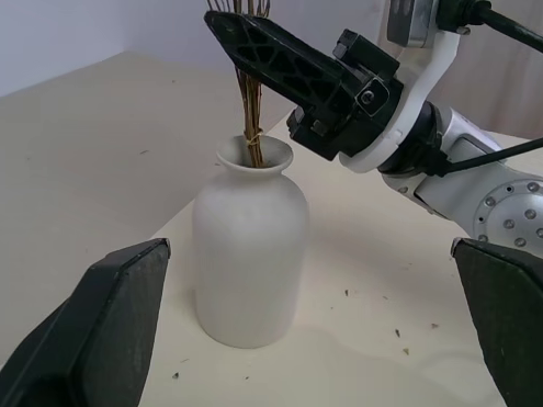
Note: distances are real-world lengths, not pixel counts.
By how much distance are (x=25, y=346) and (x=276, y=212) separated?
7.49 inches

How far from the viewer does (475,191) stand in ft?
0.862

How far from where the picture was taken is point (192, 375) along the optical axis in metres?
0.283

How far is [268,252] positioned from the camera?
10.05 inches

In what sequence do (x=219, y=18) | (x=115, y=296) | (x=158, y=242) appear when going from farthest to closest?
(x=219, y=18)
(x=158, y=242)
(x=115, y=296)

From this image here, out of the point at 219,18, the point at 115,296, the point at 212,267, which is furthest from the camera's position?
the point at 212,267

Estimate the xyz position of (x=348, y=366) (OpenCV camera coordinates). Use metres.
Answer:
(0.053, 0.114, 0.296)

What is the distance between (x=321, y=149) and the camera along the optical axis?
25.3cm

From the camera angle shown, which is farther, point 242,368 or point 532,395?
point 242,368

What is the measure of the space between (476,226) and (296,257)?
111 mm

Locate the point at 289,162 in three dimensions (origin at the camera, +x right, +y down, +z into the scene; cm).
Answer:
(0.9, -2.2, 23.9)

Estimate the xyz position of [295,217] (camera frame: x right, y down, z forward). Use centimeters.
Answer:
(1.4, 0.8, 25.1)

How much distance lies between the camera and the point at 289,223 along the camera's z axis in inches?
9.86

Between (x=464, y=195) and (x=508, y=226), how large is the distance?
31 millimetres

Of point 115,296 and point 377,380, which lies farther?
point 377,380

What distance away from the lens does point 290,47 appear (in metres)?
0.205

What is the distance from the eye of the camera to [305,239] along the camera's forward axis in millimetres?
267

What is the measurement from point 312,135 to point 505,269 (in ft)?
0.571

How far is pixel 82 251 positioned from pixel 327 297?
215 millimetres

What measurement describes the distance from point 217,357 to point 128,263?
23.6 centimetres

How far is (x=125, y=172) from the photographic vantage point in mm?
492

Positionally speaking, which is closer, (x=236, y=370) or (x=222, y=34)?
(x=222, y=34)

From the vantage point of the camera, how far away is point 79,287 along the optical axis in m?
0.072
